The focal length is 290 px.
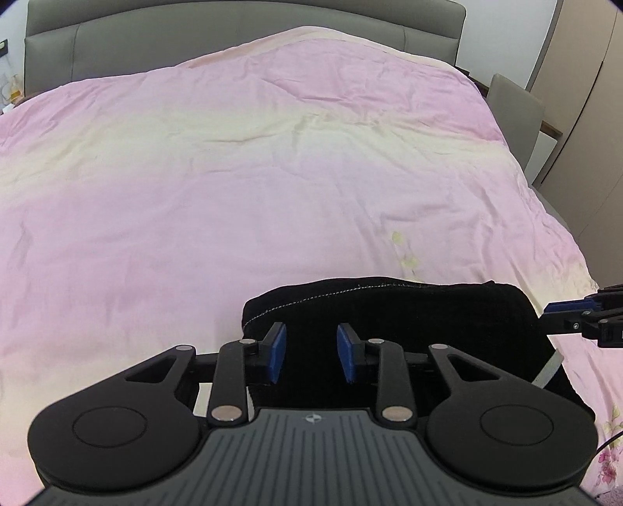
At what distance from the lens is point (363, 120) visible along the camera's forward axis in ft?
1.929

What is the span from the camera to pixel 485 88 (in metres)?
1.023

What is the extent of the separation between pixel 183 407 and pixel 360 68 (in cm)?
86.9

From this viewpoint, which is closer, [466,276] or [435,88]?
[466,276]

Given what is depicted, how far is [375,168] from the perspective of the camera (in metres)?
0.459

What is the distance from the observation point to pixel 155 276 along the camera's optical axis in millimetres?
255

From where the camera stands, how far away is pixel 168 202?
1.052 feet

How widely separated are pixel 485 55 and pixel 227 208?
160.4 centimetres

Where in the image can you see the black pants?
(409, 323)

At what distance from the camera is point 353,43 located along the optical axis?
732 mm

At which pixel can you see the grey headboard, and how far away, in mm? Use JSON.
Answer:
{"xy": [194, 35], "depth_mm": 701}

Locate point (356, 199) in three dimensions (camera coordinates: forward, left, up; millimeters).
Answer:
(390, -60, 81)

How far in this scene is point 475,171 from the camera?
1.810 ft

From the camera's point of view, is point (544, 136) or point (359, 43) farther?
point (544, 136)

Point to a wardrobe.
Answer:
[584, 116]

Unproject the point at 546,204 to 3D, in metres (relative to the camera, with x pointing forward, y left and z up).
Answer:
(0.988, -1.071, 0.247)

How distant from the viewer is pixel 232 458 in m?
0.046

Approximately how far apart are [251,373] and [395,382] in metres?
0.049

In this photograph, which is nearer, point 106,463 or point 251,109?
point 106,463

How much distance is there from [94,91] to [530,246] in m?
1.014
